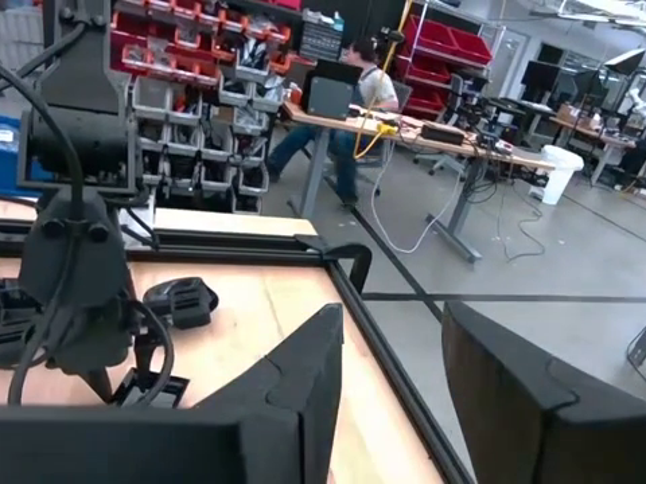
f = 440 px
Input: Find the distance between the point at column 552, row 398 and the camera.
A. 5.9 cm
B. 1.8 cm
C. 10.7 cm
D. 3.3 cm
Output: A
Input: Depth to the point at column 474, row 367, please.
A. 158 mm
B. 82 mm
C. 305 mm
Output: B
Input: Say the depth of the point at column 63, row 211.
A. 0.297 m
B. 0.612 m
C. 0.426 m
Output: A
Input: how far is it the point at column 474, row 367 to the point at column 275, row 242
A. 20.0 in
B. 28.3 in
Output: B
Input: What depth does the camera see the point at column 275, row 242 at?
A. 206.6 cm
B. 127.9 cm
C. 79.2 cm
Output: C
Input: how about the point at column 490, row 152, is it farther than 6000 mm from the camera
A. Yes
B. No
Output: B
